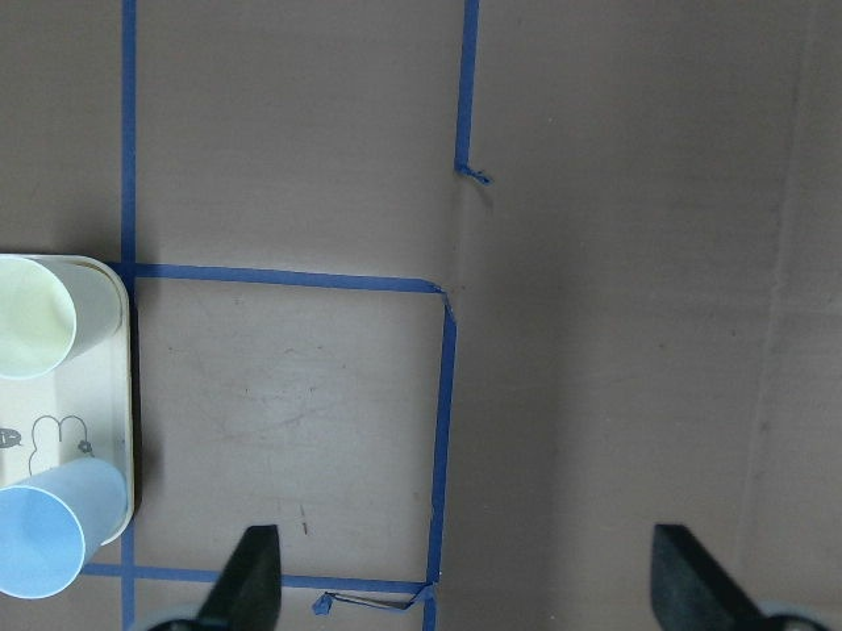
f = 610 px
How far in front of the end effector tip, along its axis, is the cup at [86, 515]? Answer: 9 inches
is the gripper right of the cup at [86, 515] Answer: yes
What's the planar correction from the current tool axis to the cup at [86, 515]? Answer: left 9 inches, down 4 inches
